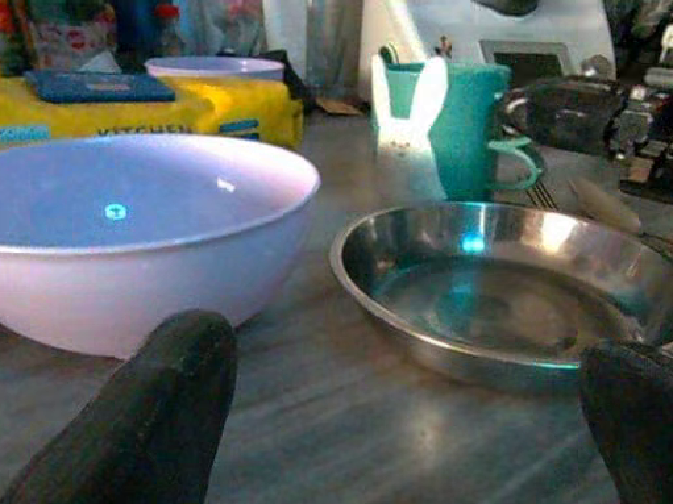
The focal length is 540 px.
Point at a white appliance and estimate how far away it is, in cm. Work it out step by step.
Pixel: (547, 42)
Edges: (361, 50), (613, 50)
Span in the image = 613 - 361 = 252 px
Physical span: about 30.1 cm
Depth = focal length * physical span / span in the image = 540 * 30.1 / 252 = 64.5 cm
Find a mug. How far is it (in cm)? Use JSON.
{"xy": [436, 128], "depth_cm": 28.4}
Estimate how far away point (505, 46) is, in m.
0.575
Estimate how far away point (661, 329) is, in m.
0.218
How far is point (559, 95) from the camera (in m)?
0.253
